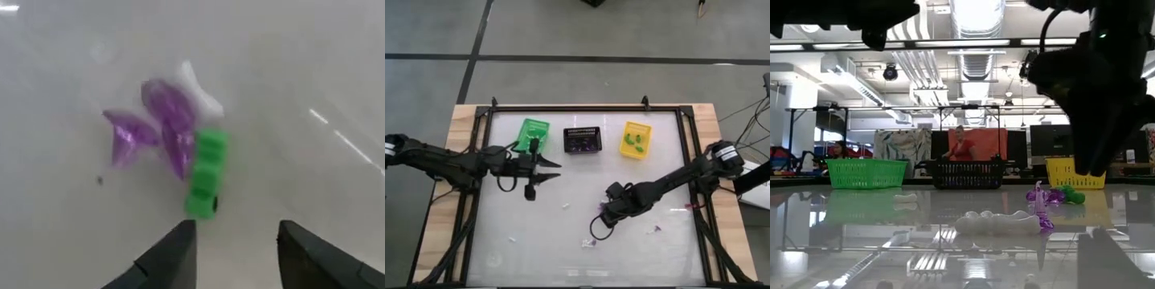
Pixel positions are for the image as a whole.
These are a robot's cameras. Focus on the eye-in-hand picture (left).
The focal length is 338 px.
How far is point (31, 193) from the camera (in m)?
0.146
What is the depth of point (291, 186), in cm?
13.6
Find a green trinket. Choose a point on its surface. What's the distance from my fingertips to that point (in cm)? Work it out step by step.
Where the fingertips would meet: pixel (246, 238), depth ~ 10.9 cm
Green trinket: pixel (206, 176), depth ~ 12.6 cm
Ahead = object depth - fingertip depth = 12.6 - 10.9 = 1.7 cm
Right of the fingertips ~ -1.3 cm
Down from the fingertips ~ -2.0 cm
Total distance = sqrt(ahead**2 + right**2 + down**2) = sqrt(1.7**2 + (-1.3)**2 + (-2.0)**2) = 2.9 cm
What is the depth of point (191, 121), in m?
0.136
